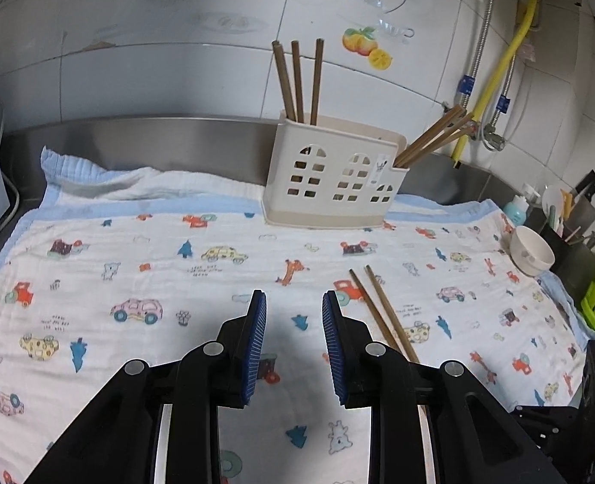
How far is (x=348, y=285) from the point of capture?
0.292m

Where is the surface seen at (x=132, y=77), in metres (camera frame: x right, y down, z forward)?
(-0.230, -0.226, 0.261)

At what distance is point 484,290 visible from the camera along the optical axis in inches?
13.34

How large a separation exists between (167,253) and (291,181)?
0.555ft

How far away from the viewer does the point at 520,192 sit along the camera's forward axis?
1.668 feet

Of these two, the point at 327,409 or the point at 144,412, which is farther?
the point at 327,409

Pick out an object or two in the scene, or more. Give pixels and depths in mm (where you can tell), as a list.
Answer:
- white bowl (532, 251)
- cream utensil holder (335, 178): 322 mm
- blue bottle (517, 208): 470 mm

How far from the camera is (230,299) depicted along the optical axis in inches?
9.53

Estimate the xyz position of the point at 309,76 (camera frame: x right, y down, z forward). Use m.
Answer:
(0.018, -0.249, 0.344)

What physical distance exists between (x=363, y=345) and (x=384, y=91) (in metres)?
0.443

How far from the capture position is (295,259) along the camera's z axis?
1.012ft

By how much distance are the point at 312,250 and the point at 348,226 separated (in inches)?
3.36

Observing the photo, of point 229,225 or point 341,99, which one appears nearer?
point 229,225

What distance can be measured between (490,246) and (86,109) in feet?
2.559

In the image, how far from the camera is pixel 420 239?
1.349ft

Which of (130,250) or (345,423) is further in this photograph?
(130,250)

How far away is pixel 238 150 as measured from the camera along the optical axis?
36.1cm

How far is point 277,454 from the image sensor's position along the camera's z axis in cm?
14.2
